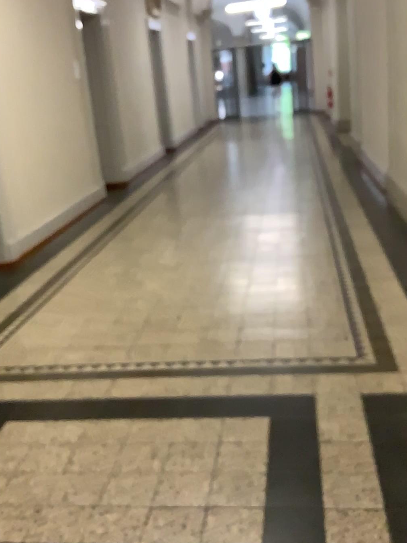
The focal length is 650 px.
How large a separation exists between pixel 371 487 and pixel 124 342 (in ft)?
6.01

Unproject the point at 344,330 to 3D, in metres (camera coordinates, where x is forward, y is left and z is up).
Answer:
(3.67, -0.80, -0.33)

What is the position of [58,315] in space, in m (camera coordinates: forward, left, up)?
(4.33, 0.97, -0.29)

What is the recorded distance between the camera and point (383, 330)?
362 cm

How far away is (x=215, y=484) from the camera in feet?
8.00

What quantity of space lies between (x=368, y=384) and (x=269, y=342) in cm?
70

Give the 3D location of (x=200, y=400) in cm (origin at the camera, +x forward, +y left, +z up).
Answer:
(307, 2, -60)

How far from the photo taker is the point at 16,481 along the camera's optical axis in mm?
2559

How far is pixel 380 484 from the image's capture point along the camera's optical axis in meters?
2.35

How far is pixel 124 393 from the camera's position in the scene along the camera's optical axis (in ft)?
10.5

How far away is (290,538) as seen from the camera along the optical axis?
2.13 meters

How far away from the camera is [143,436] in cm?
281

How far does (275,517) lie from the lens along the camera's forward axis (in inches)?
88.0

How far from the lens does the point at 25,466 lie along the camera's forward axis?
2655mm
